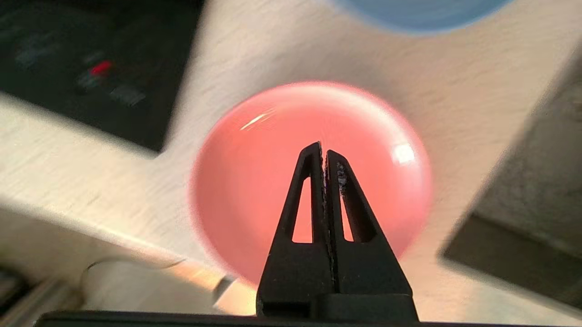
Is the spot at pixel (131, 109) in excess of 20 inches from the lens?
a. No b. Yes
a

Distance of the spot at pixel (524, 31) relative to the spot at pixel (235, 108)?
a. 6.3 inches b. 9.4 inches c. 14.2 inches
b

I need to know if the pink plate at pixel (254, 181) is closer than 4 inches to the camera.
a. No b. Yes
a

